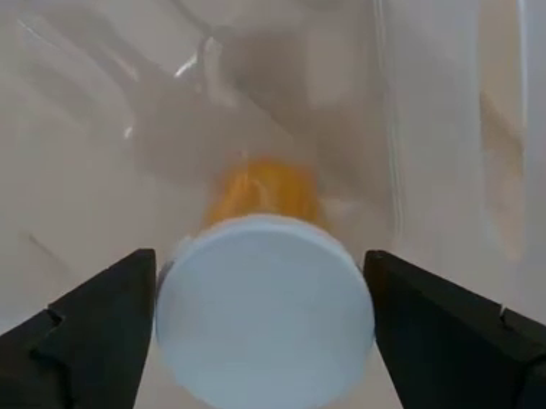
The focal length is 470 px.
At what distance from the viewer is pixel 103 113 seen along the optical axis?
15.7 centimetres

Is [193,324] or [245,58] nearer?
[193,324]

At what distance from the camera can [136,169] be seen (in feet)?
0.54

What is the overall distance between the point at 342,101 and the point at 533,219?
82 mm

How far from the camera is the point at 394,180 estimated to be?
6.51 inches

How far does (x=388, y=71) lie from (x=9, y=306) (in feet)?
0.56

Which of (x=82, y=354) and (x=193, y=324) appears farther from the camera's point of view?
(x=193, y=324)

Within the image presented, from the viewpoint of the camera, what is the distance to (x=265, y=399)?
102 millimetres

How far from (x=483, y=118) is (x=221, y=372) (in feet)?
0.40

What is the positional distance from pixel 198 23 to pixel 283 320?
101 mm

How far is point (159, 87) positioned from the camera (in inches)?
6.09

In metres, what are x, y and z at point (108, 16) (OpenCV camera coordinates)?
(-0.055, -0.063, 0.148)

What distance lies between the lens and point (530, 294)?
184mm

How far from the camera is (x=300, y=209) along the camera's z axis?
154 mm

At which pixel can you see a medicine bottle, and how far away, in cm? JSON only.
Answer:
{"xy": [261, 306], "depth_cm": 9.7}

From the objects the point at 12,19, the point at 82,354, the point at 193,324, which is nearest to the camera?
the point at 82,354

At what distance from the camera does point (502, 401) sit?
67mm

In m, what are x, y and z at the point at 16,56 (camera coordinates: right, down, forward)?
(-0.090, -0.052, 0.152)
